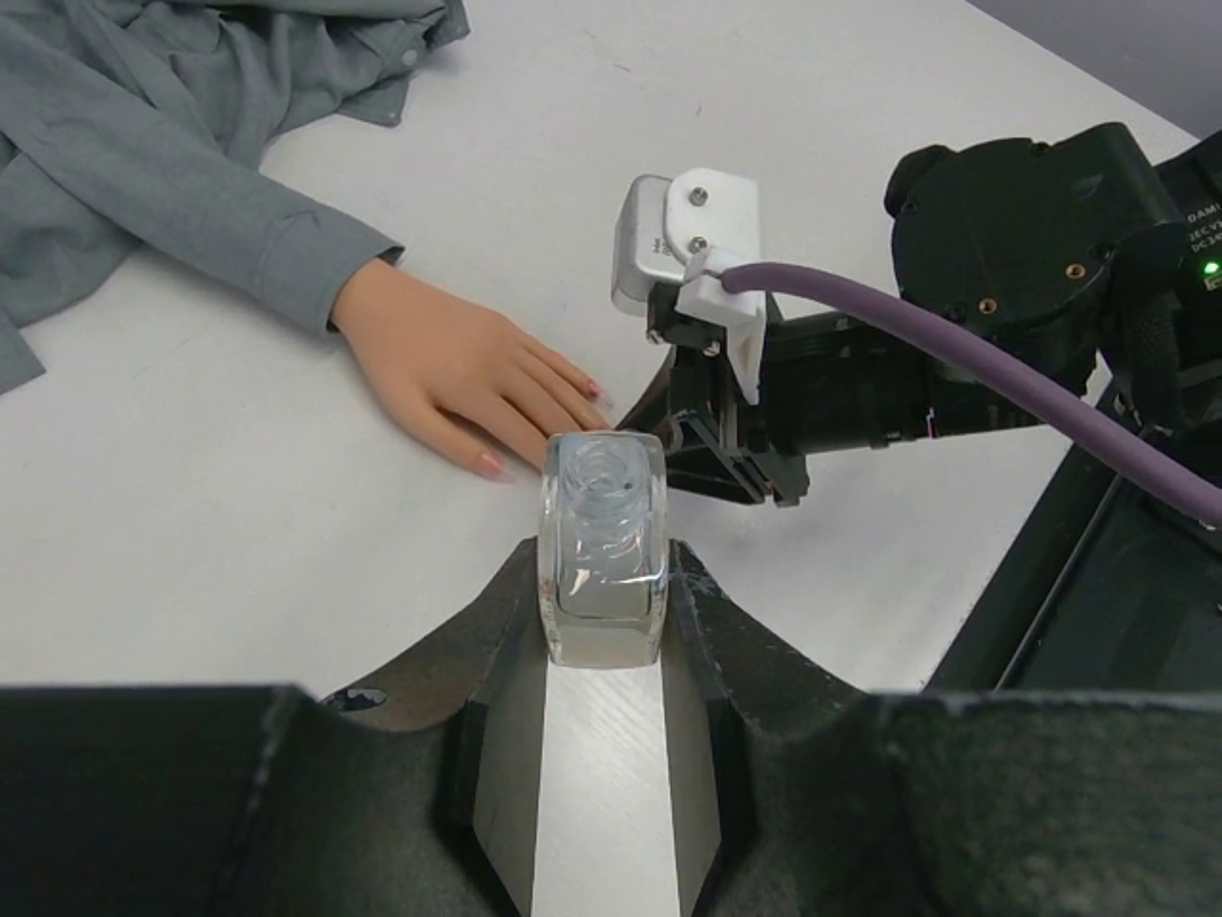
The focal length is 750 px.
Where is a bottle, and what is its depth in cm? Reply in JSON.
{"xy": [604, 549], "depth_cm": 12.0}
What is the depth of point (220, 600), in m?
0.377
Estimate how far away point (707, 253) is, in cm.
22.0
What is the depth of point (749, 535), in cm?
42.3
